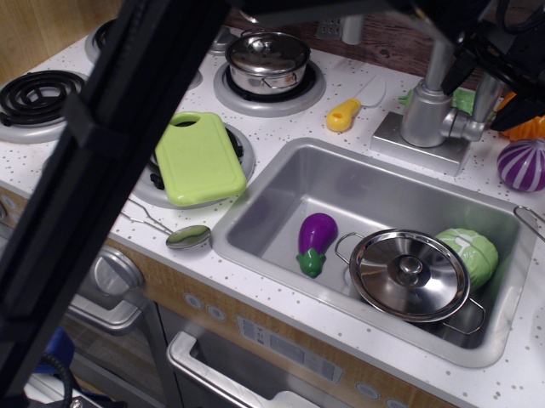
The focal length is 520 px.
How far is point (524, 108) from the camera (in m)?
0.424
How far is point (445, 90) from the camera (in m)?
0.454
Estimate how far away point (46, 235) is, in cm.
15.7
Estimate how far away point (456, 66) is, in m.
0.427
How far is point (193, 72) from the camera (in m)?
0.155
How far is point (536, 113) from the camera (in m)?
0.422
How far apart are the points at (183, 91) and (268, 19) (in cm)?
3.3
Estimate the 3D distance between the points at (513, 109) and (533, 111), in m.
0.020
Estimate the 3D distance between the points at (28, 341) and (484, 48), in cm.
38.6
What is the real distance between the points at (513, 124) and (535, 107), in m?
0.027
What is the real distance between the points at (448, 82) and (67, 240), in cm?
37.3
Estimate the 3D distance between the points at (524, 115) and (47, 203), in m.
0.394
